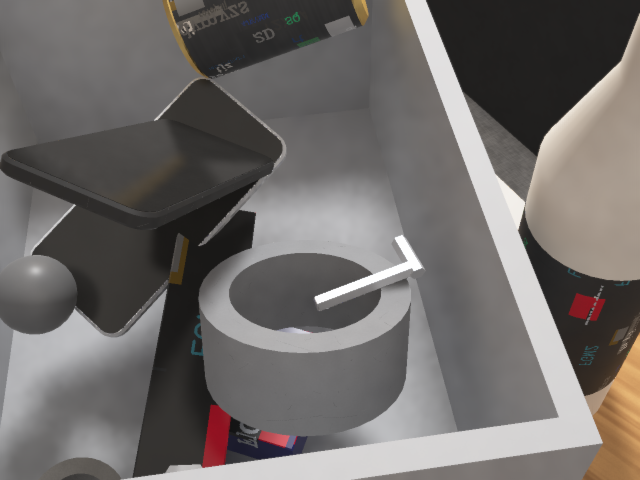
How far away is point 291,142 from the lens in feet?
2.069

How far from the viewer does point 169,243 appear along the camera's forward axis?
462mm

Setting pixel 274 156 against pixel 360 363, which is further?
pixel 274 156

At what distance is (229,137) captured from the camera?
47.3 centimetres

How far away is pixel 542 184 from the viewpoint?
34.9 centimetres

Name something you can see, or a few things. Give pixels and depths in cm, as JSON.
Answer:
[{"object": "hex key", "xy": [376, 279], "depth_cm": 38.4}]

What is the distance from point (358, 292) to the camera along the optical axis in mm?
383

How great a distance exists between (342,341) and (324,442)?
0.453 ft

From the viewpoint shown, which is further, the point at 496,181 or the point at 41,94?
the point at 41,94

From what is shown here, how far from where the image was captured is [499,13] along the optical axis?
5.874ft

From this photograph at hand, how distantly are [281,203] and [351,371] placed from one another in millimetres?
257

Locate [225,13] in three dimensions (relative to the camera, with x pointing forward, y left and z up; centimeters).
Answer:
(44.5, 5.4, 13.0)

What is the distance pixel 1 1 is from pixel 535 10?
4.515ft

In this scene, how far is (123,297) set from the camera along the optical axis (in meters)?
0.456

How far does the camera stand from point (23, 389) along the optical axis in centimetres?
49.1

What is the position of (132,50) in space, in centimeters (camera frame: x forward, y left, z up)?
(58.0, 14.1, 14.2)

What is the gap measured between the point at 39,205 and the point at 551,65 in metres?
1.378

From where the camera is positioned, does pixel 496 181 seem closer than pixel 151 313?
Yes
